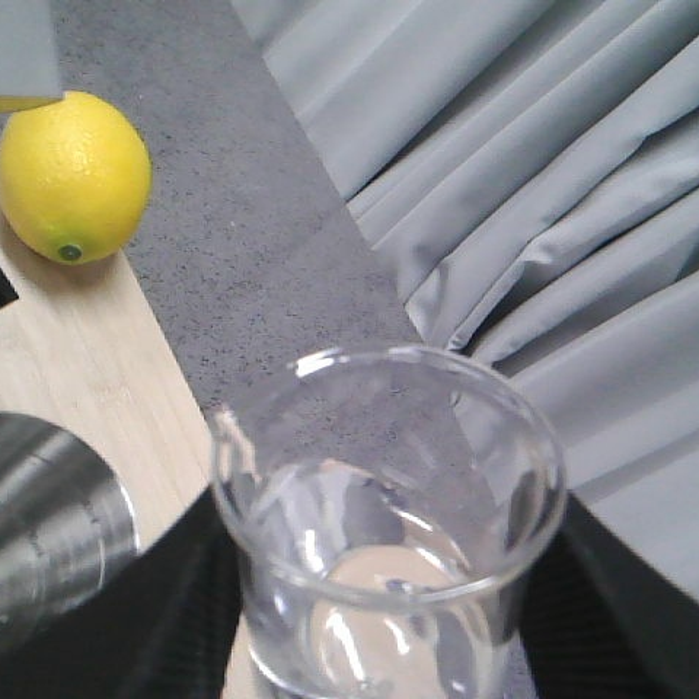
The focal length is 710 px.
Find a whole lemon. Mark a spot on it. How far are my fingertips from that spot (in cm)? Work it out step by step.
Where the fingertips would meet: at (395, 527), depth ≈ 11.7 cm
Whole lemon: at (73, 168), depth ≈ 29.7 cm
Ahead = object depth − fingertip depth = 29.7 − 11.7 = 18.0 cm
Right of the fingertips ≈ -13.2 cm
Down from the fingertips ≈ -10.0 cm
Distance = √(ahead² + right² + down²) = √(18.0² + (-13.2)² + (-10.0)²) = 24.5 cm
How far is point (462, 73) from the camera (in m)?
0.64
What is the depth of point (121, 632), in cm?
7.2
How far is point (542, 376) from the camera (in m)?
0.61
